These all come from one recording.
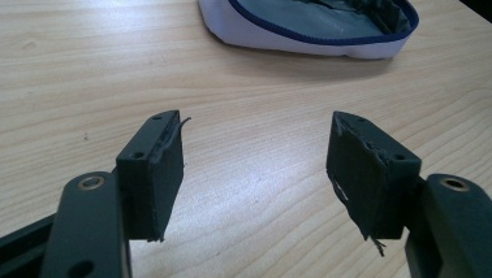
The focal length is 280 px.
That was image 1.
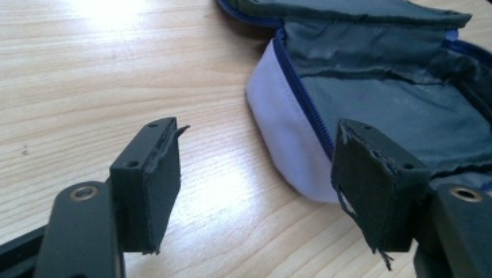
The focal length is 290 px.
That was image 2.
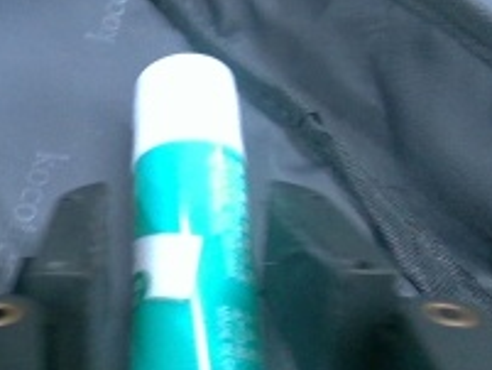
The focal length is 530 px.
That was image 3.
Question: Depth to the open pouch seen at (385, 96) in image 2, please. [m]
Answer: about 0.234 metres

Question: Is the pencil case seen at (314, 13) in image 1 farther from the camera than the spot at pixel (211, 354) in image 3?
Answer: yes

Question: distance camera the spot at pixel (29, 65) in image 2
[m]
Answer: about 0.164 metres

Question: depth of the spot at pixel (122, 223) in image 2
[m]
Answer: about 0.077 metres

